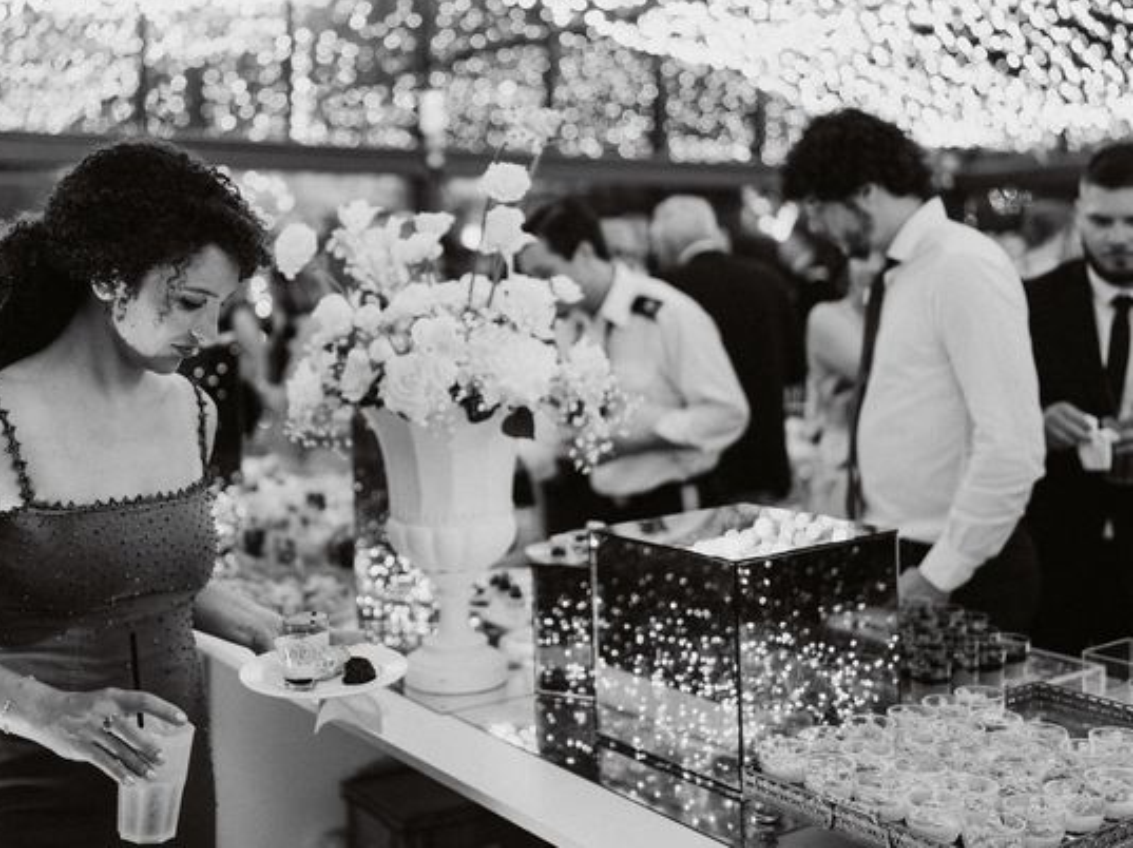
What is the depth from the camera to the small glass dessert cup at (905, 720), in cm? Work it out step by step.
Edges: (886, 722), (931, 722)
True size across the line of sight ≈ 6.3 cm
Size in pixels = 931 - 886 = 45 px
Focal length ≈ 1340 px
Distance = focal length * true size / size in pixels = 1340 * 6.3 / 45 = 187.6 cm
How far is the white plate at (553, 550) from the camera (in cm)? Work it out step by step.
Edges: (524, 549), (589, 552)
True size across the line of sight ≈ 11.8 cm
Size in pixels = sqrt((589 - 524)^2 + (552 - 549)^2) = 65 px
Distance = focal length * true size / size in pixels = 1340 * 11.8 / 65 = 243.3 cm
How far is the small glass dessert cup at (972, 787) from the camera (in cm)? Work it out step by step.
Edges: (945, 789), (1000, 789)
True size across the line of sight ≈ 6.5 cm
Size in pixels = 1000 - 945 = 55 px
Distance = focal length * true size / size in pixels = 1340 * 6.5 / 55 = 158.4 cm
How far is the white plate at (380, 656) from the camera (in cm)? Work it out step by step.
Edges: (239, 680), (408, 664)
True size across the line of sight ≈ 25.1 cm
Size in pixels = sqrt((408 - 239)^2 + (680 - 664)^2) = 170 px
Distance = focal length * true size / size in pixels = 1340 * 25.1 / 170 = 197.8 cm
